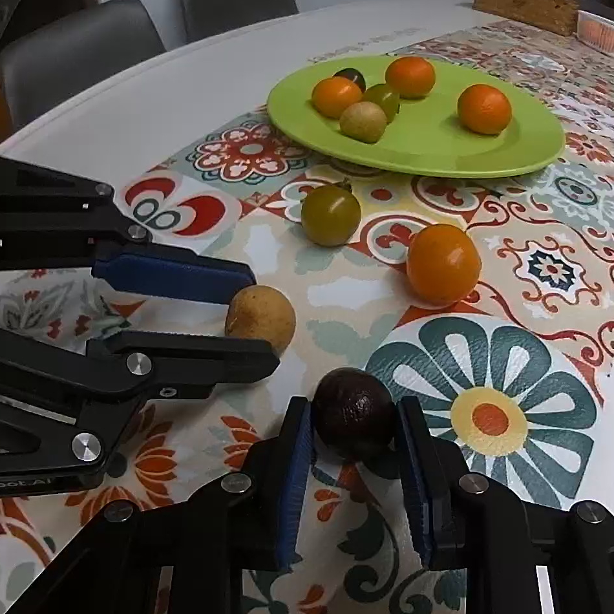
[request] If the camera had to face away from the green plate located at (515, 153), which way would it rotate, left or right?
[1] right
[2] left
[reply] 2
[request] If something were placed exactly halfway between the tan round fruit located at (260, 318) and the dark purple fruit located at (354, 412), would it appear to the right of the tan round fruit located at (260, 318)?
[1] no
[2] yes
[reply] 2
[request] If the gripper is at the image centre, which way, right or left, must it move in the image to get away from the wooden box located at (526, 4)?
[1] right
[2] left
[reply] 2
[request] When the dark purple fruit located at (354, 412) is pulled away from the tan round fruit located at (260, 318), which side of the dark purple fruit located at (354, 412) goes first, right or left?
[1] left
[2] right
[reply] 2
